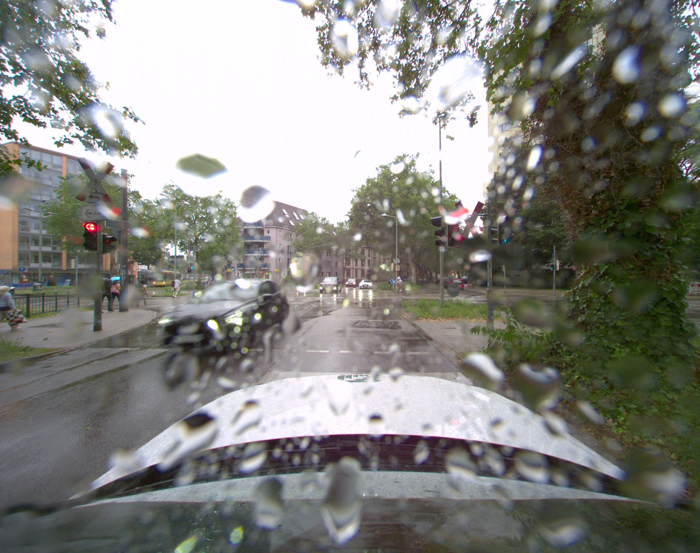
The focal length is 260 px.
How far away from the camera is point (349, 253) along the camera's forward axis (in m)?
63.1

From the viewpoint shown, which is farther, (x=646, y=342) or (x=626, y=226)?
(x=626, y=226)

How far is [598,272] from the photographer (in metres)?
35.8

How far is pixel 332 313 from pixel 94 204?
26.6ft

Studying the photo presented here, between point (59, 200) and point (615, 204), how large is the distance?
38910 millimetres

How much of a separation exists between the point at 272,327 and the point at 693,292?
32.4m

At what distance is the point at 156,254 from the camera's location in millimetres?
60985

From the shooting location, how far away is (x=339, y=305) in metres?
13.0

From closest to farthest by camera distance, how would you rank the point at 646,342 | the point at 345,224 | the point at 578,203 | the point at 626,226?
the point at 646,342, the point at 626,226, the point at 578,203, the point at 345,224

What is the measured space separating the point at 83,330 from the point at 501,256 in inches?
1423

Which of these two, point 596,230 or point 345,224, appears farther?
point 345,224

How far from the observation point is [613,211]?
24.1m

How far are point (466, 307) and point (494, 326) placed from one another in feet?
12.1

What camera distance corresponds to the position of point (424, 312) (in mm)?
9889

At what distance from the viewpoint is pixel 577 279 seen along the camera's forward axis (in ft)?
126

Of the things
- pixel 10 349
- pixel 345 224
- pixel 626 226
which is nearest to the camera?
pixel 10 349

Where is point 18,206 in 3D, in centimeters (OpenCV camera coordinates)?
(-5333, -1071, 4151)

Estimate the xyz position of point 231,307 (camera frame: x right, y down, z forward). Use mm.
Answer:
(-2668, 686, 5663)

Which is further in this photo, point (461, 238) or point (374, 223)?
point (374, 223)

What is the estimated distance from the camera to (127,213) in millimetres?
8014

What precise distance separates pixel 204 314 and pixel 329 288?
69.3ft

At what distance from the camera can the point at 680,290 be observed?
21137 millimetres

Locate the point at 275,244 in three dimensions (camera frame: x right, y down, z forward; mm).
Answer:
(-16289, -6167, 53524)
